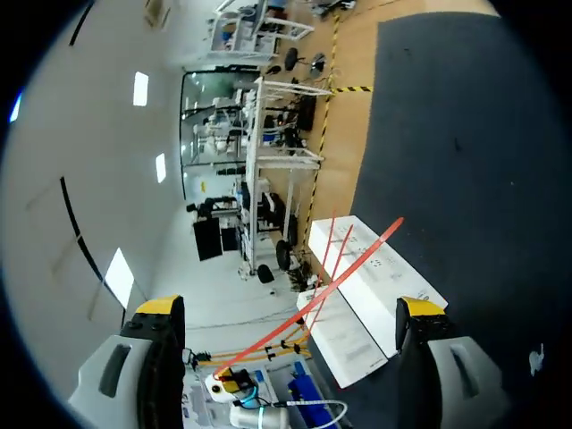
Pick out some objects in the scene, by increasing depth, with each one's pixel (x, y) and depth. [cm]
1. white cardboard box: [373, 291]; 22.4 cm
2. white cardboard box: [350, 353]; 32.5 cm
3. black office chair: [291, 58]; 147.5 cm
4. white metal frame: [258, 157]; 167.6 cm

